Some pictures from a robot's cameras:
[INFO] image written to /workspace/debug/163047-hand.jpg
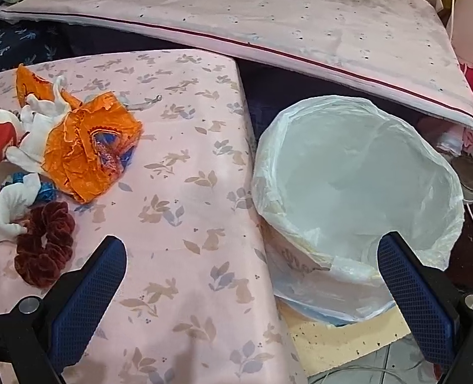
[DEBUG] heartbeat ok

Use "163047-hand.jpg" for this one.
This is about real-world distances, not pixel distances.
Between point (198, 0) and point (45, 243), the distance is 596 mm.
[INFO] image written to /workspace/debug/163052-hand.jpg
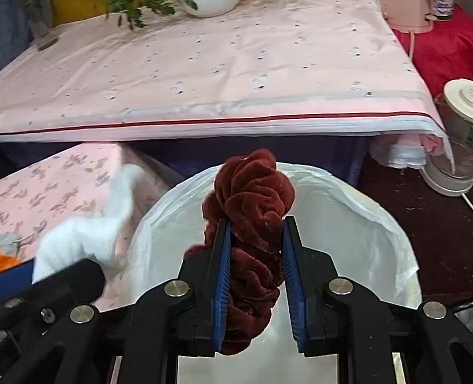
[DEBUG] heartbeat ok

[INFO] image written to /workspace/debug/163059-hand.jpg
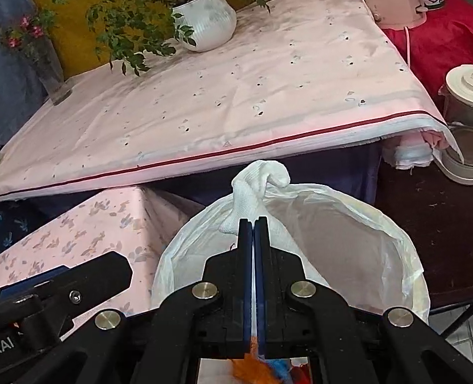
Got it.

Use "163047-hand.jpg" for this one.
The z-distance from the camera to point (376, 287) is 249 mm.
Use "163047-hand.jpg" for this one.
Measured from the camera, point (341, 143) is 430 mm away.
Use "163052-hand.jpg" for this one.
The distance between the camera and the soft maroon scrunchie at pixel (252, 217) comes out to 114 mm.
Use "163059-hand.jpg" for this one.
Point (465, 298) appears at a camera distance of 402 mm.
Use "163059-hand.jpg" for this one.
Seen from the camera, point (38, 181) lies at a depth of 586 mm.
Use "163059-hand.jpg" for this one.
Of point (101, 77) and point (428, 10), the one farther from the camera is point (101, 77).
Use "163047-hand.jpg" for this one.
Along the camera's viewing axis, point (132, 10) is 537 mm out.
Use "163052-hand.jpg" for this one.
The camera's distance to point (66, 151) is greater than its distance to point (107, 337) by 394 mm.
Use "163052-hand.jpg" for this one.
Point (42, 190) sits 409 mm from the camera.
